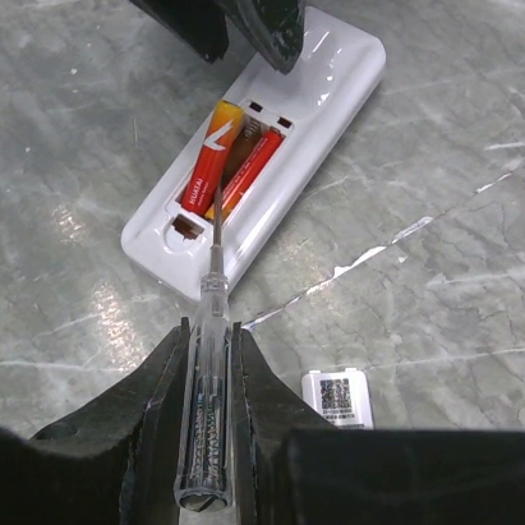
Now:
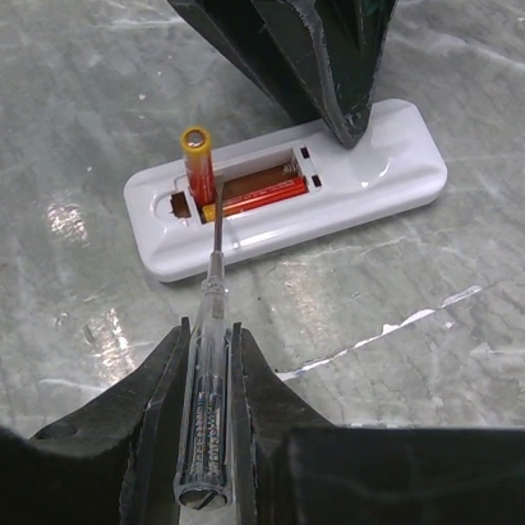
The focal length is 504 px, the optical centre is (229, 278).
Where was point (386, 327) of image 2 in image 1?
[337, 270]
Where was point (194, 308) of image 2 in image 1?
[142, 274]
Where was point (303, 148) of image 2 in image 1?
moved
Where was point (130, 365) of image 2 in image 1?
[84, 339]
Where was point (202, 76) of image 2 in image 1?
[132, 41]
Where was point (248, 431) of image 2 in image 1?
on the gripper
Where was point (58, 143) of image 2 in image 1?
out of view
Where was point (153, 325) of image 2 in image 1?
[102, 295]
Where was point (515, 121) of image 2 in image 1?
[454, 44]
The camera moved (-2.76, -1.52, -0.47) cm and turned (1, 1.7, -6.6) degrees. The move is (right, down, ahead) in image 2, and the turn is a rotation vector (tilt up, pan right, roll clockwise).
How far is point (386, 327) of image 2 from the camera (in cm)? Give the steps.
Match in image 1: (337, 270)
Lens distortion: small
Without the rotation = (337, 270) rotated by (-1, -1.7, 6.6) degrees = (321, 290)
Disparity in x = 321 - 386 = -65 px
Pixels from centre = 321 - 229 = 92 px
Depth = (focal length · move right - pixels from centre · move ahead) / disparity = (504 · (-2.76) - 92 · (-0.47)) / (-65) = (-1391.04 - (-43.24)) / (-65) = -1347.8 / (-65) = 20.7 cm
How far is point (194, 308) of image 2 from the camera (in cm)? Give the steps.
Match in image 1: (142, 274)
Lens distortion: small
Without the rotation = (142, 274) rotated by (-1, -1.7, 6.6) degrees = (127, 272)
Disparity in x = 127 - 194 = -67 px
Pixels from centre = 127 - 229 = -102 px
Depth = (focal length · move right - pixels from centre · move ahead) / disparity = (504 · (-2.76) - (-102) · (-0.47)) / (-67) = (-1391.04 - 47.94) / (-67) = -1438.98 / (-67) = 21.5 cm
